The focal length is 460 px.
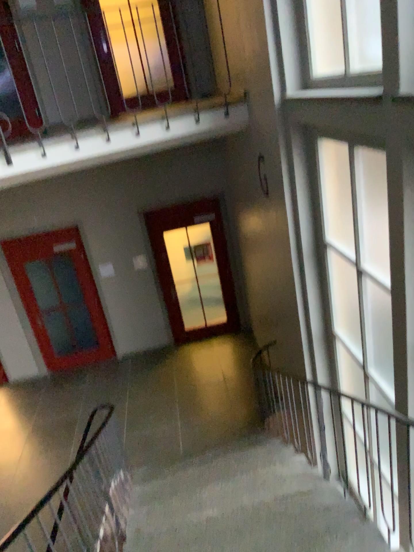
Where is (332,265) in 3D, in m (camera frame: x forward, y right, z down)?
(3.94, 1.08, -0.04)

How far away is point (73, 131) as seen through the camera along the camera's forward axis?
13.1ft

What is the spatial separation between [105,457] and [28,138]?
275 cm

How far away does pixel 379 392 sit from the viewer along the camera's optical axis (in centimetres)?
314

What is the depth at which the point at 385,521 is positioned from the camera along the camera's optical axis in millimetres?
2568

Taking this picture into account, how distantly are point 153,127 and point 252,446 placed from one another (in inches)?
127

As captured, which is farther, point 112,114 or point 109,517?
point 112,114

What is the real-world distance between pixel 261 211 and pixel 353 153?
179cm

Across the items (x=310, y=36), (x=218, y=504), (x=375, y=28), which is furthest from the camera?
(x=218, y=504)

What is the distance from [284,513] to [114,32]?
3.96 meters

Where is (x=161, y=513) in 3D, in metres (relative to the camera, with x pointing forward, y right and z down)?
(3.51, -0.34, 1.86)

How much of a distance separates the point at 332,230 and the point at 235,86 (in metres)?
1.73

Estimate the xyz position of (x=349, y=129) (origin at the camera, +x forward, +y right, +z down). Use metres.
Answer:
(2.46, 0.77, -0.75)

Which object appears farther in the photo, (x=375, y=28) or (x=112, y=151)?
(x=112, y=151)

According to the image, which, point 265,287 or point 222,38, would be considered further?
point 265,287

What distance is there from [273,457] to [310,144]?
2.75 m

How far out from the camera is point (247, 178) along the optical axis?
191 inches

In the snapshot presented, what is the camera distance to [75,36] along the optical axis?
12.4 ft

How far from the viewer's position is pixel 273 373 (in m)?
4.74

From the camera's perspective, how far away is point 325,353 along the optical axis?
13.6 ft

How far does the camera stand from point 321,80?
3062mm

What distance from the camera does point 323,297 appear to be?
3.95 metres

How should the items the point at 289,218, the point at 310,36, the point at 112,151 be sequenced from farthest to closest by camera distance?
the point at 112,151, the point at 289,218, the point at 310,36
